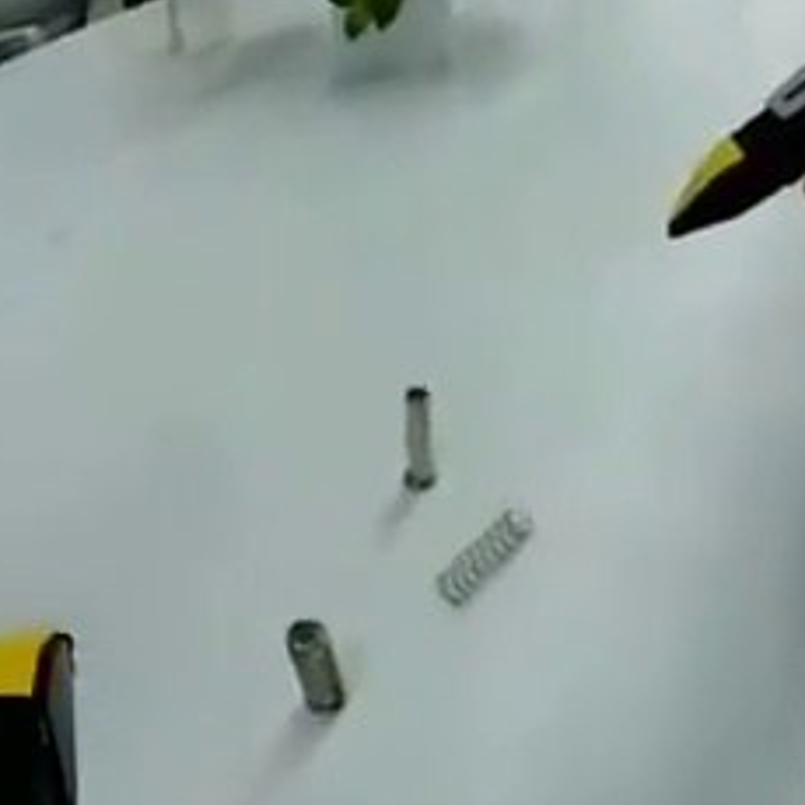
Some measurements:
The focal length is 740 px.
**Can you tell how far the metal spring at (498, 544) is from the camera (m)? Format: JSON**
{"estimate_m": 0.32}

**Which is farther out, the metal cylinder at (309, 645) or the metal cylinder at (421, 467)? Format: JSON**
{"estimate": "metal cylinder at (421, 467)"}

